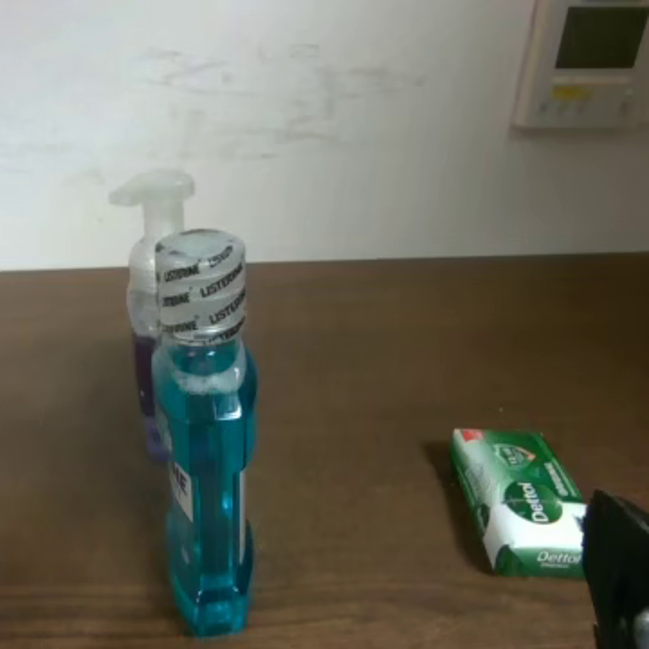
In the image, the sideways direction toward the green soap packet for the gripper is right.
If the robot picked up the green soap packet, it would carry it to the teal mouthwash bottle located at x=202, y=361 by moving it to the left in the frame.
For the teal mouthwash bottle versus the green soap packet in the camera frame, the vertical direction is up.
